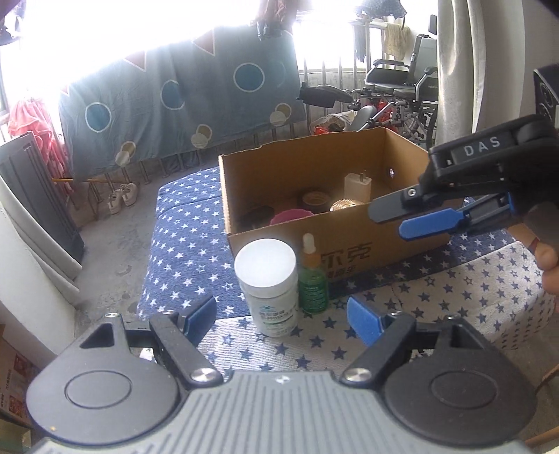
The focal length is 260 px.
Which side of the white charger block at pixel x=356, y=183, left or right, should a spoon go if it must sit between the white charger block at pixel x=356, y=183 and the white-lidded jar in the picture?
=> Left.
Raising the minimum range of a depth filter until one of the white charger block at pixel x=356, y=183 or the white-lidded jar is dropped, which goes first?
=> The white-lidded jar.
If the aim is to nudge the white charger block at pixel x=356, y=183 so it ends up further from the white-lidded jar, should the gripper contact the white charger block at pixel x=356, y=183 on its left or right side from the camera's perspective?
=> Left.
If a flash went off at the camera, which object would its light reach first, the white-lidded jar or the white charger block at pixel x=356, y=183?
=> The white-lidded jar.
